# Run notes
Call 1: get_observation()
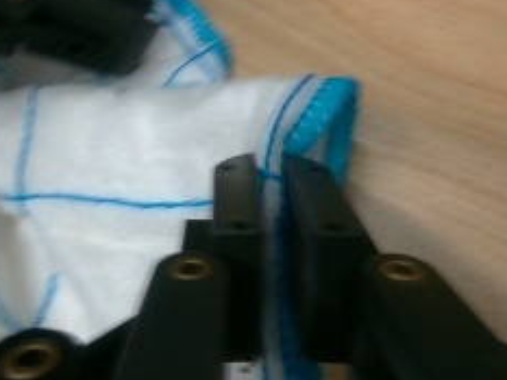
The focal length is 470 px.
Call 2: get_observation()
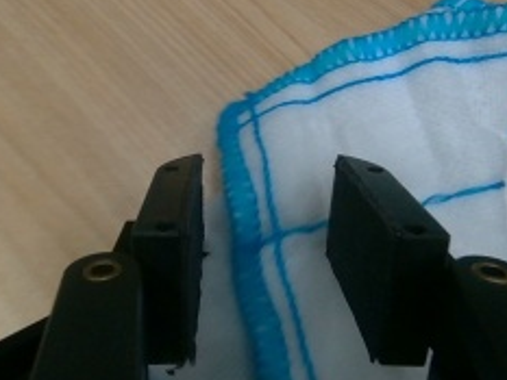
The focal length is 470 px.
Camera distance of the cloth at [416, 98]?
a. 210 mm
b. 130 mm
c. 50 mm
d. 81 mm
b. 130 mm
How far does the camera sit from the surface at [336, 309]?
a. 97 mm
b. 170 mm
a. 97 mm
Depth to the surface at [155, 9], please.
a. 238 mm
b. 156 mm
b. 156 mm
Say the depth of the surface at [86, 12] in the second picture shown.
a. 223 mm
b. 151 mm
b. 151 mm
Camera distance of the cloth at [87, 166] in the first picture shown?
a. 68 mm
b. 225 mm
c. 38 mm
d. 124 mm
d. 124 mm
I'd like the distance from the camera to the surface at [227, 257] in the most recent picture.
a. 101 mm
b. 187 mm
a. 101 mm
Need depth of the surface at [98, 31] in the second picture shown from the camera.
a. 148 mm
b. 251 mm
a. 148 mm
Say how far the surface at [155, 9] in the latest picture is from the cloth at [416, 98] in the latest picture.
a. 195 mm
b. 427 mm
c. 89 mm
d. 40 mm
c. 89 mm
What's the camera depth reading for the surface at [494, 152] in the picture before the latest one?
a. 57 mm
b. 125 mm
b. 125 mm
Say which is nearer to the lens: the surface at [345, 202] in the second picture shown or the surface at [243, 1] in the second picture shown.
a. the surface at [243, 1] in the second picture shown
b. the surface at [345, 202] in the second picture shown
b. the surface at [345, 202] in the second picture shown
